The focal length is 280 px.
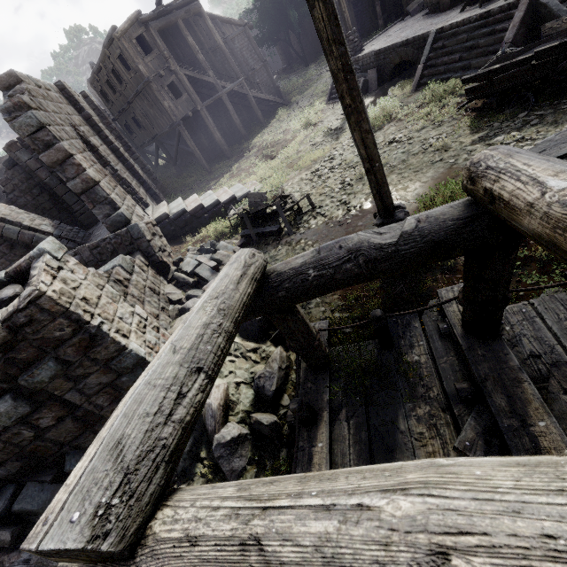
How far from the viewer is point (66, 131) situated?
32.5 ft

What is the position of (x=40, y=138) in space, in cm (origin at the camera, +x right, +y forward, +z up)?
(-721, 841, 430)

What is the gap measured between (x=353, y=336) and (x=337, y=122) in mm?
13735

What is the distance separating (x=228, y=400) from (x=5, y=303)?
12.0ft

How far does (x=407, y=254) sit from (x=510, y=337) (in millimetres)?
2338

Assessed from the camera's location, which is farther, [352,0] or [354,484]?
[352,0]

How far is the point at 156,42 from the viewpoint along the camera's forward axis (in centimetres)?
1869

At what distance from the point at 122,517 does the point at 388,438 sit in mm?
3374

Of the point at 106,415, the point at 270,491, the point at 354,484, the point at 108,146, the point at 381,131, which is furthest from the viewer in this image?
the point at 108,146

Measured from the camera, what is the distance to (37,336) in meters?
3.87

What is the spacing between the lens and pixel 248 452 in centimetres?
455

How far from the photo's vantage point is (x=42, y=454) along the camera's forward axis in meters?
5.09

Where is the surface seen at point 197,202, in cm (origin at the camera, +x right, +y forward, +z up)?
(-403, 1322, 378)

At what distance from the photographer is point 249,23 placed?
81.2 feet

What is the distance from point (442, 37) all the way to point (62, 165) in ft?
49.7

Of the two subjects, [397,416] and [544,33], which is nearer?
[397,416]

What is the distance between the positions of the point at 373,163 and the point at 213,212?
9.99 metres

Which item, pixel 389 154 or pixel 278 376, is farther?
pixel 389 154

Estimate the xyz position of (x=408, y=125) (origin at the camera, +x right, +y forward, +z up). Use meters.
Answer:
(4.63, 10.47, 5.84)

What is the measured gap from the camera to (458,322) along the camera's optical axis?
4.15 m

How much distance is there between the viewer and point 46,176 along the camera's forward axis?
17.9m

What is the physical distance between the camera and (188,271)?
8719 mm

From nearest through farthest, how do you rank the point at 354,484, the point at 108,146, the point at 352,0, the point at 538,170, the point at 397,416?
the point at 354,484, the point at 538,170, the point at 397,416, the point at 108,146, the point at 352,0
